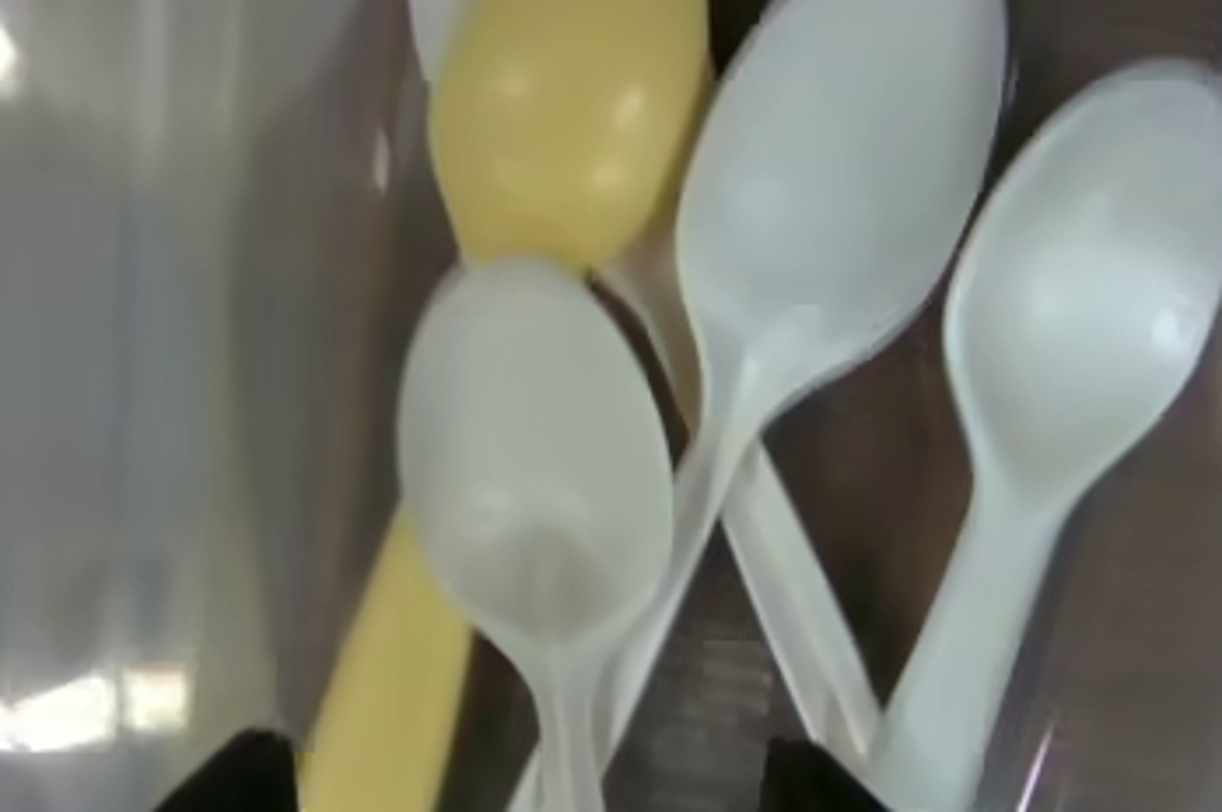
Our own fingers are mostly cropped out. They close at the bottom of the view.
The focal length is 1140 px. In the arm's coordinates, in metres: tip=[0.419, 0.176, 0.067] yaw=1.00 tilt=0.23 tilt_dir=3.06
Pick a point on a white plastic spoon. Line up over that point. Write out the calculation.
White plastic spoon: at (852, 124)
Where the gripper would land: (577, 517)
Gap right in the image ≈ 0.034 m
Gap up in the image ≈ 0.053 m
Image right, in the arm's axes = (cos(yaw), sin(yaw)) = (cos(1.00), sin(1.00)) = (0.540, 0.841)
Image up, in the arm's axes = (-sin(yaw), cos(yaw)) = (-0.841, 0.540)
Move = gap right * image right + gap up * image up = 0.034 * (0.540, 0.841) + 0.053 * (-0.841, 0.540) = (-0.026, 0.057) m
New position = tip + move = (0.419, 0.176) + (-0.026, 0.057) = (0.393, 0.233) m
Distance to move = sqrt((-0.026)^2 + 0.057^2) = 0.063 m
Lined up before the move (within 0.02 m)? 0.063 >= 0.02, so no
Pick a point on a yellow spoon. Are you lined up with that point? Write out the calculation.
Yellow spoon: at (572, 89)
Where the gripper would land: (577, 517)
Gap right in the image ≈ -0.001 m
Gap up in the image ≈ 0.057 m
Image right, in the arm's axes = (cos(yaw), sin(yaw)) = (cos(1.00), sin(1.00)) = (0.540, 0.841)
Image up, in the arm's axes = (-sin(yaw), cos(yaw)) = (-0.841, 0.540)
Move = gap right * image right + gap up * image up = -0.001 * (0.540, 0.841) + 0.057 * (-0.841, 0.540) = (-0.048, 0.030) m
New position = tip + move = (0.419, 0.176) + (-0.048, 0.030) = (0.371, 0.206) m
Distance to move = sqrt((-0.048)^2 + 0.030^2) = 0.057 m
Lined up (within 0.02 m)? 0.057 >= 0.02, so no
